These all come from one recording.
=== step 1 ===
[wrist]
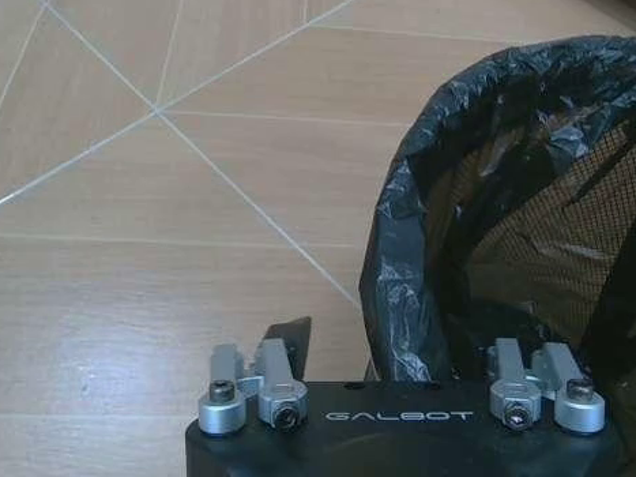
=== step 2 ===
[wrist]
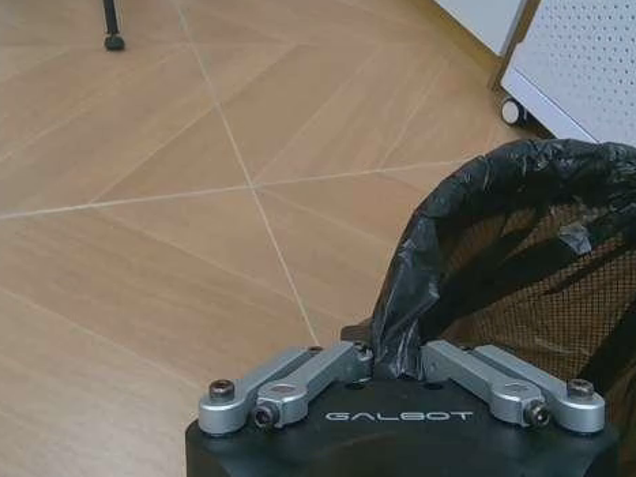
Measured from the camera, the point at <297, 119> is 86.7 centimeters away.
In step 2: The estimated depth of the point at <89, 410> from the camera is 49.0 centimeters.
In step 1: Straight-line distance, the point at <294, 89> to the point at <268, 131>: 6.3 centimeters.
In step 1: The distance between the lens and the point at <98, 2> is 59.8 centimeters.
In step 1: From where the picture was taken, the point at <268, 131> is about 52.0 centimeters away.
